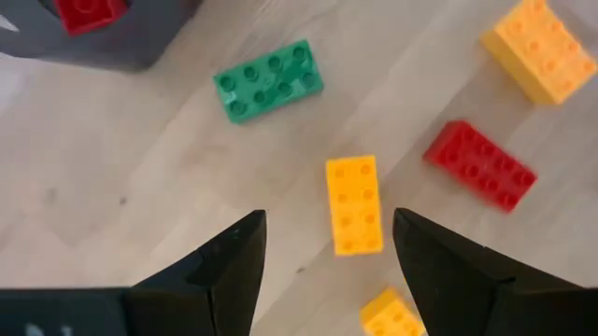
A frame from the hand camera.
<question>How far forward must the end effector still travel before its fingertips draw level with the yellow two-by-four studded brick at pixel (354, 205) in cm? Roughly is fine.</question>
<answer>8cm</answer>
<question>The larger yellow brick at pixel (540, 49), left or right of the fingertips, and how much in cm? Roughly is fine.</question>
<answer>right 13cm</answer>
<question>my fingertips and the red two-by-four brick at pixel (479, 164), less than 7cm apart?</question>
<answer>no</answer>
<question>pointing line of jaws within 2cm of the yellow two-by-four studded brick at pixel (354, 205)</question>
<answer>no</answer>
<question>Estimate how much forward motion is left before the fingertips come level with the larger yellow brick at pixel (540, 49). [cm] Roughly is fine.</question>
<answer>10cm</answer>
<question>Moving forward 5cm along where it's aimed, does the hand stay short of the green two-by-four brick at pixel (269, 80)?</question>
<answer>yes</answer>
